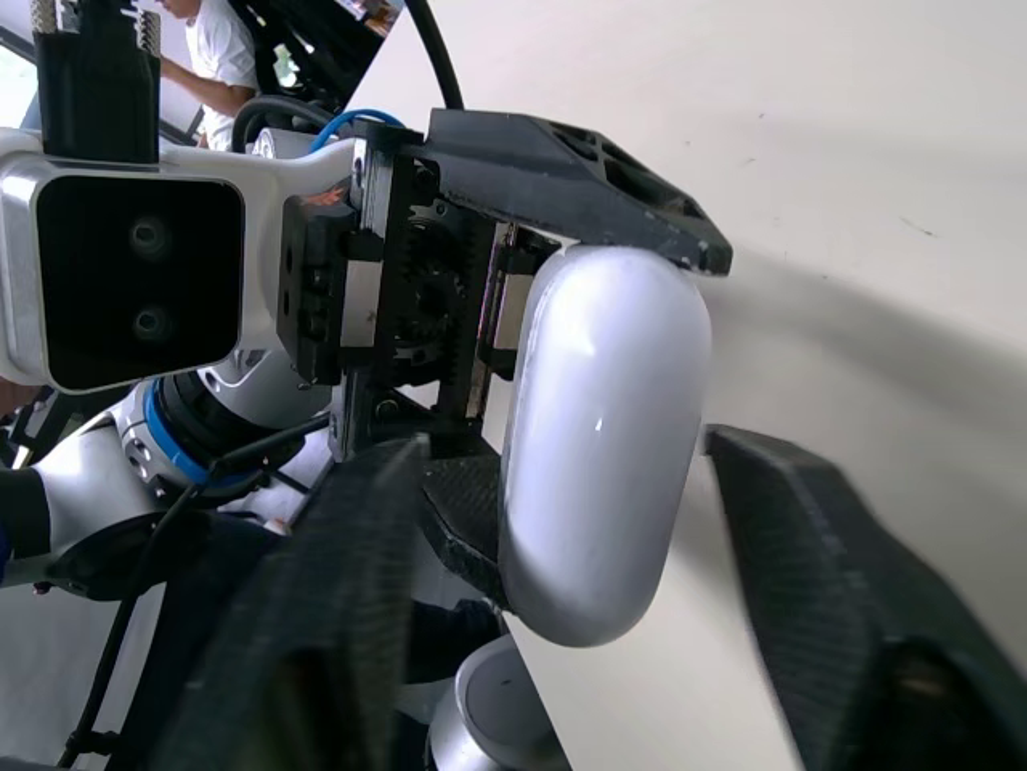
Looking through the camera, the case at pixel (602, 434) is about 7.5 centimeters away.
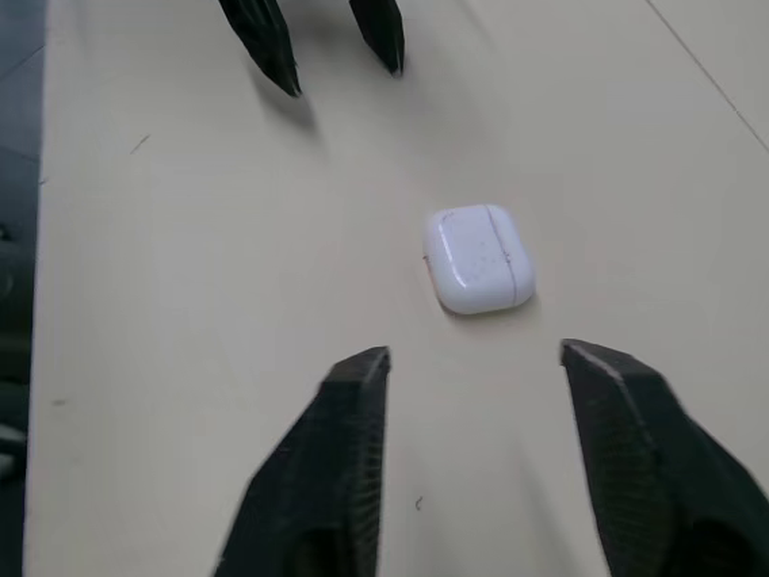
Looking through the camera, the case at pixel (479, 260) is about 23.0 centimeters away.
